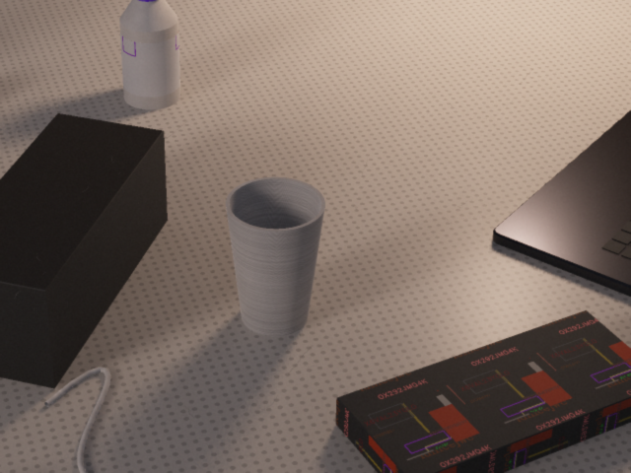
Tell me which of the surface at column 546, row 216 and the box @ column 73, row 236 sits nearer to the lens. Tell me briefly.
The box @ column 73, row 236 is closer.
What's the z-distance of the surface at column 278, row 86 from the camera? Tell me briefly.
About 1.63 metres.
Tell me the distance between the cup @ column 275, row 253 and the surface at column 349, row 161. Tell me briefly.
About 0.31 metres, straight-line.
